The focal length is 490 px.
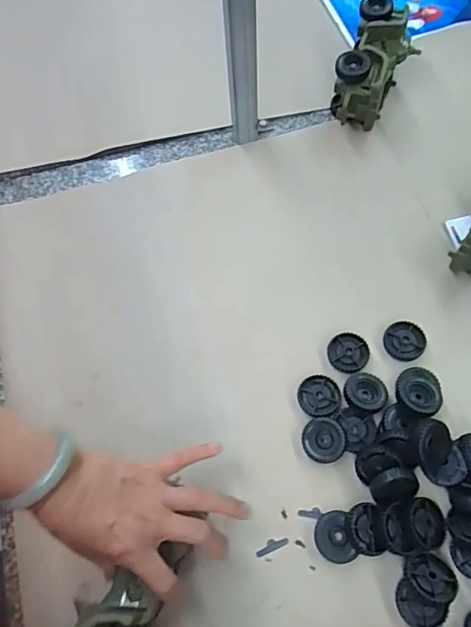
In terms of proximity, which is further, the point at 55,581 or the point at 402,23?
the point at 402,23

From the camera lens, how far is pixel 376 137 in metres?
0.683

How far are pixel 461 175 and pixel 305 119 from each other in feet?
0.768

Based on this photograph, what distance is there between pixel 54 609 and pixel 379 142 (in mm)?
680

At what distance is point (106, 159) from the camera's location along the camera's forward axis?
68.6cm

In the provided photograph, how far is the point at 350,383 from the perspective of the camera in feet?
1.685

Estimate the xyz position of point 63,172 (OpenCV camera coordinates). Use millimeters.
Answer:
(-238, -195, 678)

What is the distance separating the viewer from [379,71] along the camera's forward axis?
0.624 m

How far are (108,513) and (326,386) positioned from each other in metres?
0.252

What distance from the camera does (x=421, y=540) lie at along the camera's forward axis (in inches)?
17.33

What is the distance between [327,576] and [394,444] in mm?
136

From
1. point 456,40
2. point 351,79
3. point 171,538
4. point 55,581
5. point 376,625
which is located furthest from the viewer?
point 456,40

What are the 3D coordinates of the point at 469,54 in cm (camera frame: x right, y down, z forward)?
(34.5, -38.2, 71.3)

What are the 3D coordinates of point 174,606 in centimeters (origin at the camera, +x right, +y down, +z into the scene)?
(-5.5, 26.3, 44.1)

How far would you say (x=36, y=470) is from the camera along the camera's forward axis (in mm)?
349

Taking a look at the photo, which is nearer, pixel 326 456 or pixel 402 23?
pixel 326 456

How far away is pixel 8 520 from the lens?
48.9cm

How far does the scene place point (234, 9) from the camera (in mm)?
558

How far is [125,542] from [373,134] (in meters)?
0.595

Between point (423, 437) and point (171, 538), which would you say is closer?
point (171, 538)

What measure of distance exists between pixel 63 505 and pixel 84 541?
0.109ft

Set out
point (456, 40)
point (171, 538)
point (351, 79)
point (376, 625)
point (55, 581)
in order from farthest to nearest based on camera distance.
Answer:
point (456, 40) → point (351, 79) → point (55, 581) → point (376, 625) → point (171, 538)

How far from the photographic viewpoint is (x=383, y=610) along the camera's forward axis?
1.428 ft
